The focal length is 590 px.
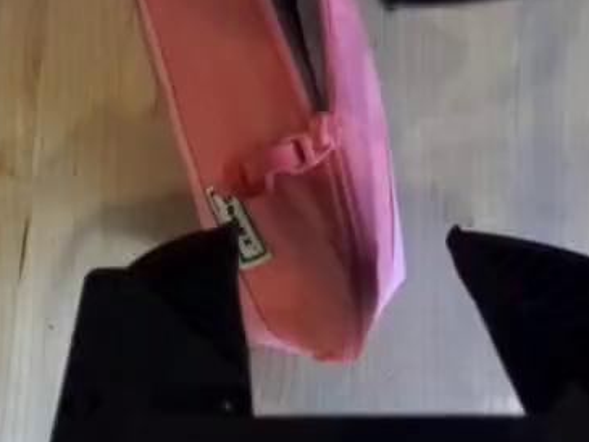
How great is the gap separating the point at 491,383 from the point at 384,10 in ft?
0.589

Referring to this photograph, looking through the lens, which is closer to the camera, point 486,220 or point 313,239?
point 313,239

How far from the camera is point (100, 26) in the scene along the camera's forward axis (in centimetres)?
29.0

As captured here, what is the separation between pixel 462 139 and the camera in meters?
0.287

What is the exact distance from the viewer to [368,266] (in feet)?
0.680

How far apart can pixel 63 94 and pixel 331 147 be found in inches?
6.38

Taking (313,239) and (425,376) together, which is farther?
(425,376)

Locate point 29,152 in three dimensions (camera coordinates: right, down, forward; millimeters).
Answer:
(-132, -34, 279)

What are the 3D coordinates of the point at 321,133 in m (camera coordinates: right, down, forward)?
(0.008, -0.028, 0.193)

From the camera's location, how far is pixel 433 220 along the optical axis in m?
0.281

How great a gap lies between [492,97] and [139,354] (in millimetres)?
231

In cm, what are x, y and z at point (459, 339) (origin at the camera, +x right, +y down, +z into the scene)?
(7.1, 5.2, 27.3)

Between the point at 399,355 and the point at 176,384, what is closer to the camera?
the point at 176,384

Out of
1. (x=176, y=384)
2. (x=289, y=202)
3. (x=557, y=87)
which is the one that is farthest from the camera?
(x=557, y=87)

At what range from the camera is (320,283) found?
21.7cm

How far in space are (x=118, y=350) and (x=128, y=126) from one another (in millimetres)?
190

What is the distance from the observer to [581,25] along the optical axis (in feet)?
0.977

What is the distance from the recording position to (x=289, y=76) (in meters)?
0.201

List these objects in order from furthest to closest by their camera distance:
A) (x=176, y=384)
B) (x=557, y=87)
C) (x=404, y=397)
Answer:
(x=557, y=87)
(x=404, y=397)
(x=176, y=384)

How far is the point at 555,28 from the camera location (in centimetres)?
29.7

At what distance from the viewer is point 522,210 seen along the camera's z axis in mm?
283

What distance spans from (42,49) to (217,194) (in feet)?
0.455

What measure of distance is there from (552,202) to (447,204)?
0.149 ft
